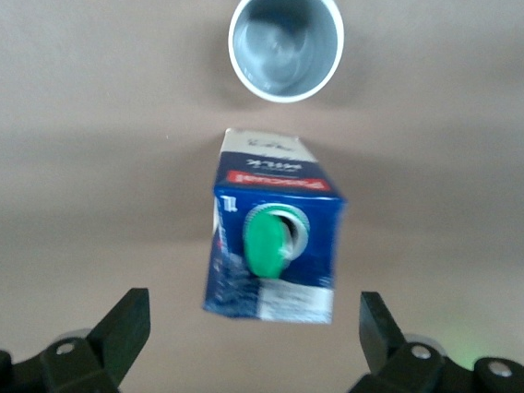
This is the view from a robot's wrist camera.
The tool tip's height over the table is 22.4 cm.
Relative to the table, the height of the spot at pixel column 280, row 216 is 19.5 cm.
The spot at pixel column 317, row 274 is 19.9 cm above the table.
